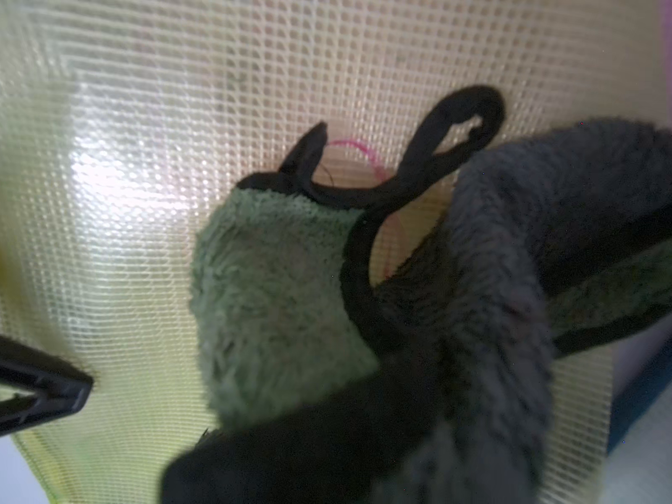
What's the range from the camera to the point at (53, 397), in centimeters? 10.4 centimeters
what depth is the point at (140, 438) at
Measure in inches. 5.1 inches
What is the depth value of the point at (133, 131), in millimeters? 80 millimeters
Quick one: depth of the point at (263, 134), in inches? 3.1 inches
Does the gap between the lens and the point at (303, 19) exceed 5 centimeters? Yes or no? yes
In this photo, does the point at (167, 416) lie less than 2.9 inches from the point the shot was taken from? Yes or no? no
